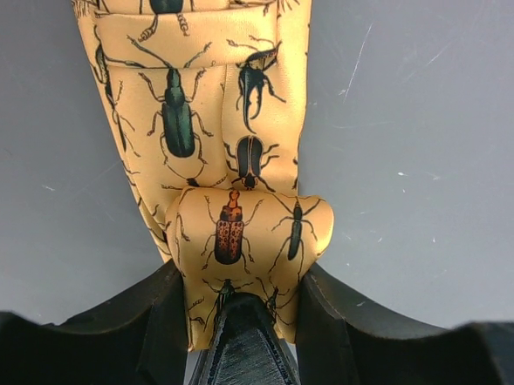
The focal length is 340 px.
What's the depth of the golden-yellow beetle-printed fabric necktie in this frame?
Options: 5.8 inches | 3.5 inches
3.5 inches
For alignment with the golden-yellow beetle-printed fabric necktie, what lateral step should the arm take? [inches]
Left by 0.4 inches.
